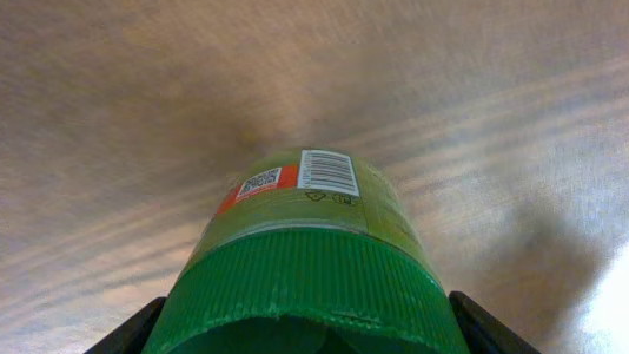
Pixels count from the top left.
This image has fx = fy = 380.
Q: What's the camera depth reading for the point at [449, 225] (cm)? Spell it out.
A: twenty centimetres
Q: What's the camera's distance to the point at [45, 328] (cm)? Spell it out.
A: eighteen centimetres
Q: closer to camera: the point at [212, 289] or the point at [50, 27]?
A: the point at [212, 289]
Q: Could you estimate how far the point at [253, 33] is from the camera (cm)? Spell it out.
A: seventeen centimetres
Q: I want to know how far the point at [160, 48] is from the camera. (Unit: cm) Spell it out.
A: seventeen centimetres
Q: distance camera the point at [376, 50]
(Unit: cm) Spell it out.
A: eighteen centimetres
